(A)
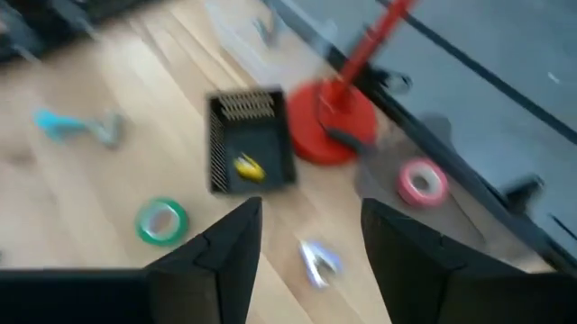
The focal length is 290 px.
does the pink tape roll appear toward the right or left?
right
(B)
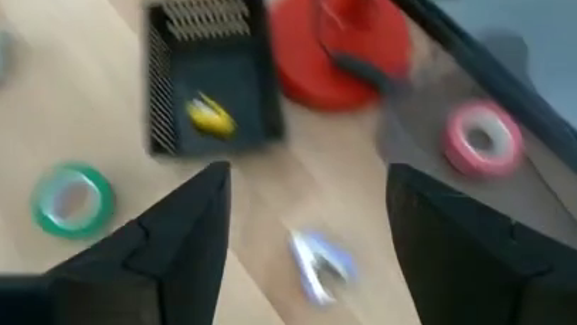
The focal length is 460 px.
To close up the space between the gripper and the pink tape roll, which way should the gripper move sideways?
right
